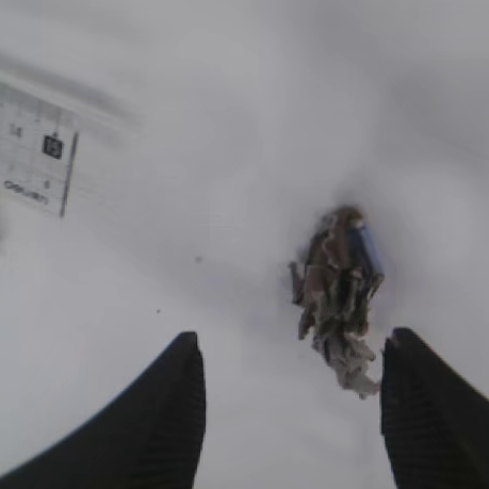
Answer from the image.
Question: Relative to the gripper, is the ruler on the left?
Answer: yes

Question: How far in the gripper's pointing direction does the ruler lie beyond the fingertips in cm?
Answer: 3.1 cm

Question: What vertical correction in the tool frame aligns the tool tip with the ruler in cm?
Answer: up: 4.0 cm

